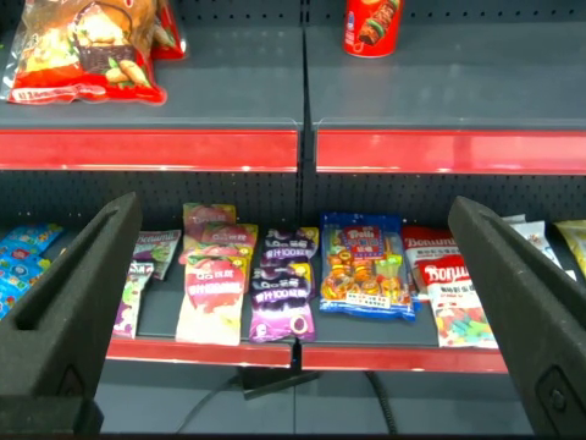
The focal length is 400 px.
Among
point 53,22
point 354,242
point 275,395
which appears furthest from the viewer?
point 275,395

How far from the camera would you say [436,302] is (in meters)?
0.70

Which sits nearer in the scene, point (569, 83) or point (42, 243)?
point (569, 83)

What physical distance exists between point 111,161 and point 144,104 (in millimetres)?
73

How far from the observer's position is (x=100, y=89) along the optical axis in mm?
418

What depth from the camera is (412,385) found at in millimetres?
1000

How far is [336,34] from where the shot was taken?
565 millimetres

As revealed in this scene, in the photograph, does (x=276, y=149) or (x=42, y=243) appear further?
(x=42, y=243)

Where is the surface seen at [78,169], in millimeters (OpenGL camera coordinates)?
(-216, 51, -391)

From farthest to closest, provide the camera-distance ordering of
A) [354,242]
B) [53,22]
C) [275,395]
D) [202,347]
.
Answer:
1. [275,395]
2. [354,242]
3. [202,347]
4. [53,22]

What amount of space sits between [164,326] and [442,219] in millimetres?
597

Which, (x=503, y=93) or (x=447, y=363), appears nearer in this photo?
(x=503, y=93)

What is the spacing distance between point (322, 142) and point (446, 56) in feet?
0.80

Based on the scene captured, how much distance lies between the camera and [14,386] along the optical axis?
0.07m

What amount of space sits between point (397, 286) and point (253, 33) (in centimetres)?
47.3

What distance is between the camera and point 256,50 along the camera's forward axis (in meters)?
0.53

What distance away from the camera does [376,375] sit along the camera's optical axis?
100.9cm

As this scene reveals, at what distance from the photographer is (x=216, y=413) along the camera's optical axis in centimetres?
93.9

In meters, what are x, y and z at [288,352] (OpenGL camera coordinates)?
(-0.008, -0.221, -0.660)

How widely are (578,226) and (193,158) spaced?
2.726 ft

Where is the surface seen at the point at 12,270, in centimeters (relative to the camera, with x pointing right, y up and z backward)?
(-54.4, -9.9, -73.8)

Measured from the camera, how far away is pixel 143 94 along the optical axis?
425 mm

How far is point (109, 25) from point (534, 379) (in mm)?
459
